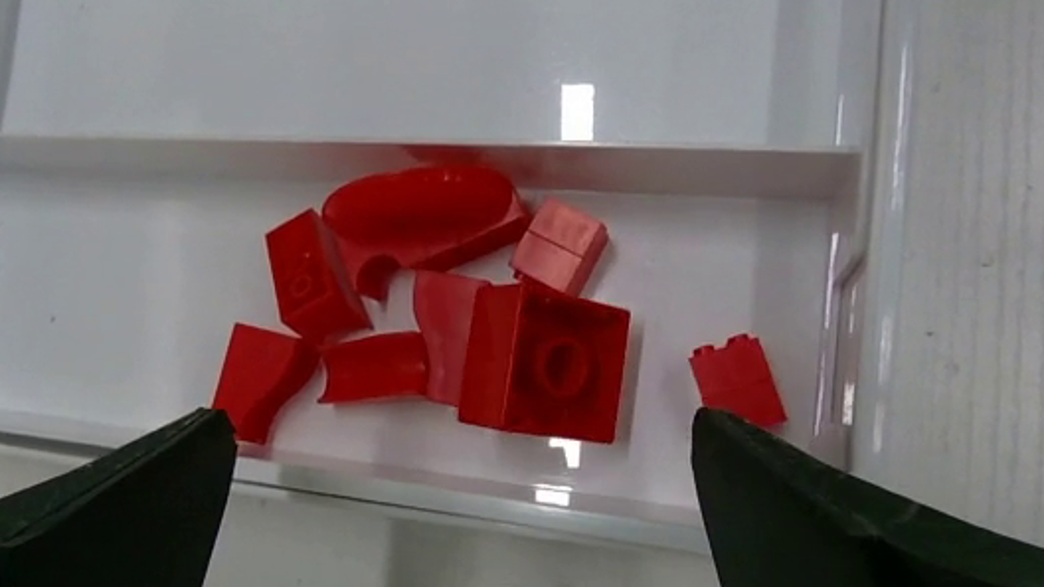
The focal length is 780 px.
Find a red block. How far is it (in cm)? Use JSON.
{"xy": [544, 370], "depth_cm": 17.0}
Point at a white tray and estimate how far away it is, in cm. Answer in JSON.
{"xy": [149, 54], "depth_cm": 23.9}
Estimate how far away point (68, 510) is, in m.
0.10
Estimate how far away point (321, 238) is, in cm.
20.3
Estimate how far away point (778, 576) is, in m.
0.11
